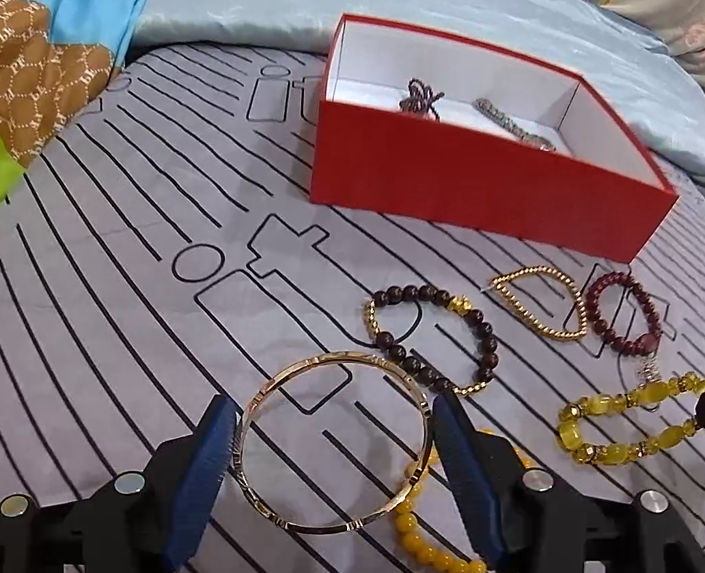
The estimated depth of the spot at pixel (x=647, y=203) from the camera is 20.9 cm.
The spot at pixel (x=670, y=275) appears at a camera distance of 25.6 cm.
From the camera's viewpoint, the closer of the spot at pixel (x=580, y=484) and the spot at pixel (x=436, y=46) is the spot at pixel (x=580, y=484).
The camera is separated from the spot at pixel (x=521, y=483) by 7.4 cm.
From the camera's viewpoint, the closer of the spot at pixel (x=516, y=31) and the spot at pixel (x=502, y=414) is the spot at pixel (x=502, y=414).
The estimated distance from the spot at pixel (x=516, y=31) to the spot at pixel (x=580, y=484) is 55.6 cm.
